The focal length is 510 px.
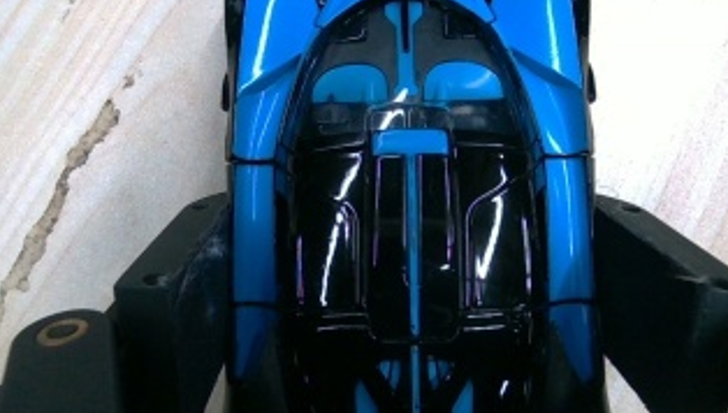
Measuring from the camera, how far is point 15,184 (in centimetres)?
11.5

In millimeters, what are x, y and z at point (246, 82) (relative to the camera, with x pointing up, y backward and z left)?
(21, -83, 19)

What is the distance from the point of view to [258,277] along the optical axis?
3.15 inches

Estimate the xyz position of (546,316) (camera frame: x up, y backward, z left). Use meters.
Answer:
(-0.017, -0.077, -0.028)

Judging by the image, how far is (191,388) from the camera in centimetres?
7.0

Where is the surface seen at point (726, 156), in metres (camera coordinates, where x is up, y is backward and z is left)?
(0.011, -0.112, -0.081)

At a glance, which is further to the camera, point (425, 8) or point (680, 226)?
point (680, 226)

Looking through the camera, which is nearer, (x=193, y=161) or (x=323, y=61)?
(x=323, y=61)

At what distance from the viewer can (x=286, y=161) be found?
81 millimetres

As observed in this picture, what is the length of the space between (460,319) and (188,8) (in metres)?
0.094

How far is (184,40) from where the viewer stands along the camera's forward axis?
116 mm

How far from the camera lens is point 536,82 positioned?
80 mm

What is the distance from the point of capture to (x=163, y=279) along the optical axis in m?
0.064

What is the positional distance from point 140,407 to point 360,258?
36mm

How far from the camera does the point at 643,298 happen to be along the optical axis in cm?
7.3

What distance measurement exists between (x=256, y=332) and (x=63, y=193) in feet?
0.220

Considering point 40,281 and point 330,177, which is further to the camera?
point 40,281

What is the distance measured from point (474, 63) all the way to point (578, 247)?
0.109ft

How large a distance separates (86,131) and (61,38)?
24 millimetres

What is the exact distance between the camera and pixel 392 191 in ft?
0.251

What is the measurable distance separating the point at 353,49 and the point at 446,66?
0.015 m
